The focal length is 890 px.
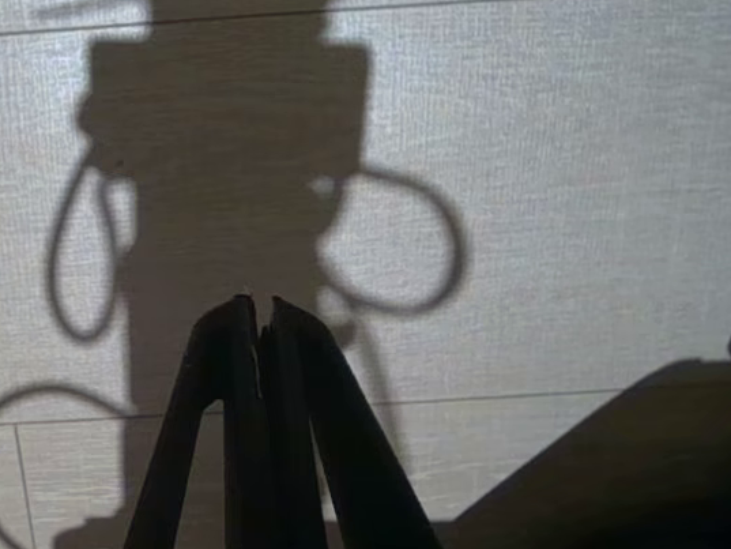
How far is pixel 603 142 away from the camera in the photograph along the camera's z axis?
18.06 inches

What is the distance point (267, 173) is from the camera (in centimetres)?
43.2

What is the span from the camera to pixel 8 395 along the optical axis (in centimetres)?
43.9

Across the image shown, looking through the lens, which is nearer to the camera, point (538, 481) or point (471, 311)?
point (471, 311)

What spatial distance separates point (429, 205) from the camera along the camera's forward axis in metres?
0.452

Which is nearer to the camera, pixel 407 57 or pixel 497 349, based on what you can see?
pixel 407 57

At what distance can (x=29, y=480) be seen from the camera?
454 millimetres

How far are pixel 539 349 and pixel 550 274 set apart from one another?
0.040 meters

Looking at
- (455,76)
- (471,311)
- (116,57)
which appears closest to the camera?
(116,57)

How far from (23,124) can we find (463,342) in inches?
9.67

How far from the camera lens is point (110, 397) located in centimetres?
44.9

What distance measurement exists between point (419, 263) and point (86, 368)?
17.8cm

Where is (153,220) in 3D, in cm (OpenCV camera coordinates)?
(-10.4, -2.7, 42.8)

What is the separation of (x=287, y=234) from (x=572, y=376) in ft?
0.557

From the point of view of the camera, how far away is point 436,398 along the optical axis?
1.581 ft

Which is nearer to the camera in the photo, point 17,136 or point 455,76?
point 17,136

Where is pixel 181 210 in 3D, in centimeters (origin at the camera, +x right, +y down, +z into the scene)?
(-9.0, -3.1, 42.9)

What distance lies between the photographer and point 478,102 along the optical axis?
442 mm

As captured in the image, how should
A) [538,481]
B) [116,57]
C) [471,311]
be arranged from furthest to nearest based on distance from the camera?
1. [538,481]
2. [471,311]
3. [116,57]

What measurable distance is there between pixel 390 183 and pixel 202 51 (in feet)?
0.358

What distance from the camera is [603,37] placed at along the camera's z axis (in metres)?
0.444

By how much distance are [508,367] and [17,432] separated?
0.263 metres

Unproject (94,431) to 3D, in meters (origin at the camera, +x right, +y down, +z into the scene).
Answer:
(-0.144, 0.083, 0.453)
